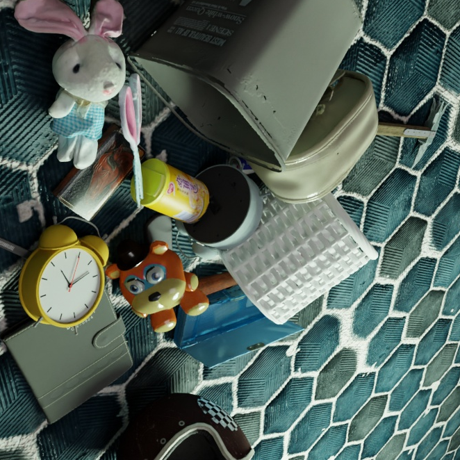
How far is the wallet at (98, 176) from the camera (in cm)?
84.2
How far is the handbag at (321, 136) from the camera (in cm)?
92.6
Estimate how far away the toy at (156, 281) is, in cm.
95.1
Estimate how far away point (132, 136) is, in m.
0.816
